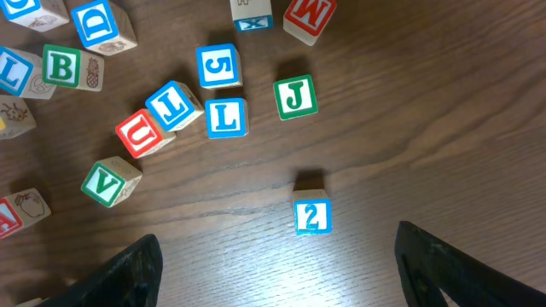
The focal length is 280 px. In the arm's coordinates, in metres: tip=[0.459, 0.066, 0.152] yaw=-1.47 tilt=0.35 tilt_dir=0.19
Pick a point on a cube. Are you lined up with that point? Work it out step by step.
Cube: pixel (101, 20)
Going straight down, the gripper lands at: (276, 177)
Gap right in the image ~ -0.135 m
Gap up in the image ~ 0.127 m
Image right, in the arm's axes = (cos(yaw), sin(yaw)) = (cos(-1.47), sin(-1.47)) = (0.101, -0.995)
Image up, in the arm's axes = (-sin(yaw), cos(yaw)) = (0.995, 0.101)
Move = gap right * image right + gap up * image up = -0.135 * (0.101, -0.995) + 0.127 * (0.995, 0.101) = (0.113, 0.147) m
New position = tip + move = (0.459, 0.066) + (0.113, 0.147) = (0.572, 0.213) m
Distance to move = sqrt(0.113**2 + 0.147**2) = 0.185 m
Lined up (within 0.02 m)? 0.185 >= 0.02, so no
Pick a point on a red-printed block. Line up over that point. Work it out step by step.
Red-printed block: pixel (15, 223)
Going straight down, the gripper lands at: (276, 177)
Gap right in the image ~ -0.222 m
Gap up in the image ~ -0.036 m
Image right, in the arm's axes = (cos(yaw), sin(yaw)) = (cos(-1.47), sin(-1.47)) = (0.101, -0.995)
Image up, in the arm's axes = (-sin(yaw), cos(yaw)) = (0.995, 0.101)
Move = gap right * image right + gap up * image up = -0.222 * (0.101, -0.995) + (-0.036) * (0.995, 0.101) = (-0.058, 0.217) m
New position = tip + move = (0.459, 0.066) + (-0.058, 0.217) = (0.401, 0.283) m
Distance to move = sqrt((-0.058)**2 + 0.217**2) = 0.225 m
Lined up already (within 0.02 m)? 0.225 >= 0.02, so no
